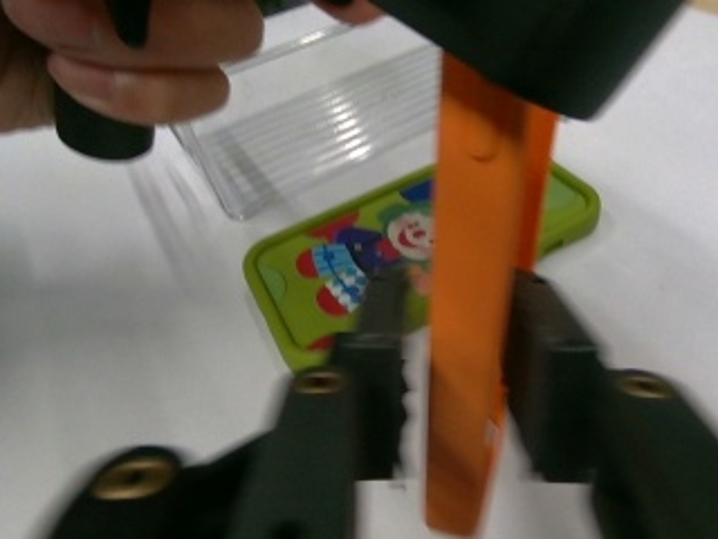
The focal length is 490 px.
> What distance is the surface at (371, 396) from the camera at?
69 mm
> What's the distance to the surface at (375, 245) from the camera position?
213 mm
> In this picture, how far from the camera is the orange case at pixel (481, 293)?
61 mm
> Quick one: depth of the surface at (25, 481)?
184 mm
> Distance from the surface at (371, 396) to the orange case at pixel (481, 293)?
22 mm
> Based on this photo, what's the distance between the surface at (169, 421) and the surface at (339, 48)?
310 mm
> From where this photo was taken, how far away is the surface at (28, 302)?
249 mm
